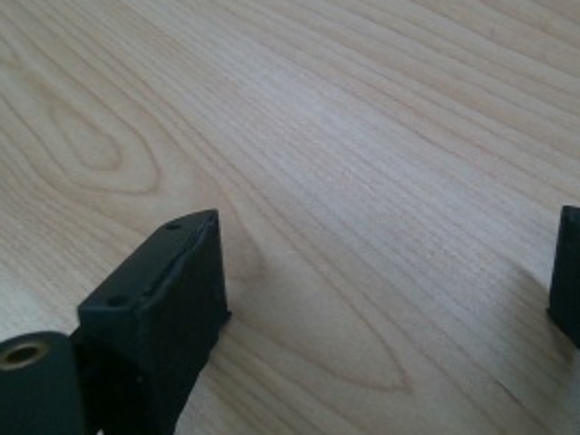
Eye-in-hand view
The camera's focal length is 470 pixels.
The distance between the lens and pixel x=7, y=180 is 129 millimetres.
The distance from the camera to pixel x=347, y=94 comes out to 132 millimetres.
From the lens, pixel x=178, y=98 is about 137 millimetres away.
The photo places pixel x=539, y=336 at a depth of 96 millimetres.
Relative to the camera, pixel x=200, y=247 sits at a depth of 82 millimetres.
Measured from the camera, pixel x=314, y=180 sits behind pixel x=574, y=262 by 42 millimetres.
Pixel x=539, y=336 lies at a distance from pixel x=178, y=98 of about 112 millimetres.
